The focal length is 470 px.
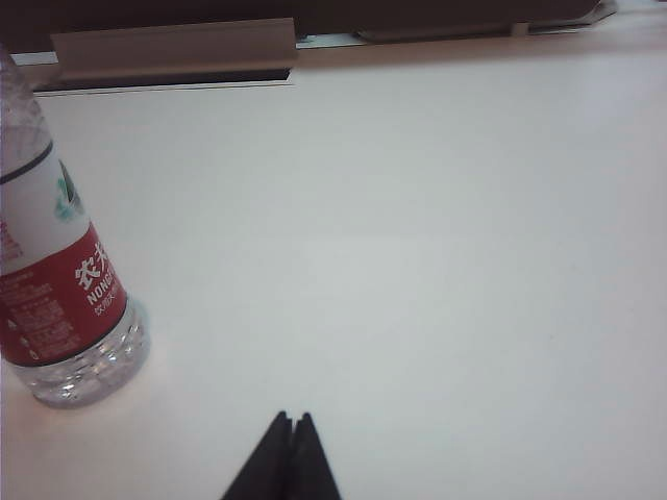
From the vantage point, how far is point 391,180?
402mm

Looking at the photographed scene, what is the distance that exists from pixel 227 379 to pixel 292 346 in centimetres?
3.9

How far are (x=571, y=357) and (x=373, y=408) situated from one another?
0.106 metres

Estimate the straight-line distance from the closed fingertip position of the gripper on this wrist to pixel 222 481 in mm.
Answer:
138

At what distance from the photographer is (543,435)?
213 millimetres

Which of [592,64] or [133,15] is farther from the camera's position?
[133,15]

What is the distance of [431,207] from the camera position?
364mm

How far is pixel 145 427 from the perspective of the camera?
235mm

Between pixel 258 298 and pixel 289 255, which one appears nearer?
pixel 258 298

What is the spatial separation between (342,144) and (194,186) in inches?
5.77

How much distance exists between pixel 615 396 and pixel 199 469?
0.644ft

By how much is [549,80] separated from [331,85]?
256 millimetres

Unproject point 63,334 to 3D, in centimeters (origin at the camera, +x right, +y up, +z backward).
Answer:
(-12.7, -4.0, -21.8)

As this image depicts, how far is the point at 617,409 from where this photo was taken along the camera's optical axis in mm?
220

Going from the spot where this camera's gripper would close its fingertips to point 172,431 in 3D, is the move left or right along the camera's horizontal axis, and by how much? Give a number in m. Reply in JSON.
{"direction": "left", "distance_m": 0.072}

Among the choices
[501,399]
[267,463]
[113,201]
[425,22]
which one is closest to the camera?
[267,463]

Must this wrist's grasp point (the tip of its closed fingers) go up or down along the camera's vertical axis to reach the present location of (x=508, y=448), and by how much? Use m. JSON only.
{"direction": "down", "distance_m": 0.051}

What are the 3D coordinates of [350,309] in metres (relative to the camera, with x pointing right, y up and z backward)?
(0.007, -0.037, -0.285)

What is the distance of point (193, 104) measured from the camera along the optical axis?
0.586 meters

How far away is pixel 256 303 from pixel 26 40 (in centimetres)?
70.6

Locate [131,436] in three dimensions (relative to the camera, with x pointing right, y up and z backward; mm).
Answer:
(-101, -91, -231)

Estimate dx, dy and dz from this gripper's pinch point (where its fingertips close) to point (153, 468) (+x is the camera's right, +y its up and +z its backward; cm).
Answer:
(-7.6, -6.3, -12.1)

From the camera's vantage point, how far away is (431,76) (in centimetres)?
59.3

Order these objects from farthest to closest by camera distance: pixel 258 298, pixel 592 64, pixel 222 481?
pixel 592 64 → pixel 258 298 → pixel 222 481

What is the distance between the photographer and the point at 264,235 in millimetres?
354

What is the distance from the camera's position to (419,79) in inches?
23.08

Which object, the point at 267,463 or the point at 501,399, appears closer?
the point at 267,463
